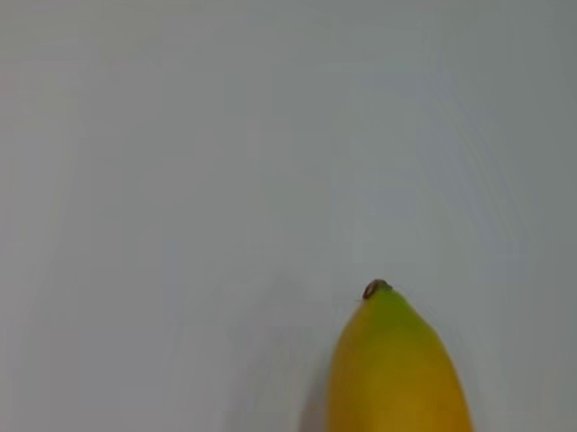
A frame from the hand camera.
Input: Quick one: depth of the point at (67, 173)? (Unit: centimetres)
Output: The point at (67, 173) sits about 27.1 centimetres away.
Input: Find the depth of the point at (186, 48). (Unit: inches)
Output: Roughly 12.7 inches.
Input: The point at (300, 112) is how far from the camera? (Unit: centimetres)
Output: Close to 31.3 centimetres.
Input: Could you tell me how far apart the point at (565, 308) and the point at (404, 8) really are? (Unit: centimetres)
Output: Roughly 15.8 centimetres.
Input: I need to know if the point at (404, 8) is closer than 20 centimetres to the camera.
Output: No
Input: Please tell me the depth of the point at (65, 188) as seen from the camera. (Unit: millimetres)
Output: That's 267 millimetres.
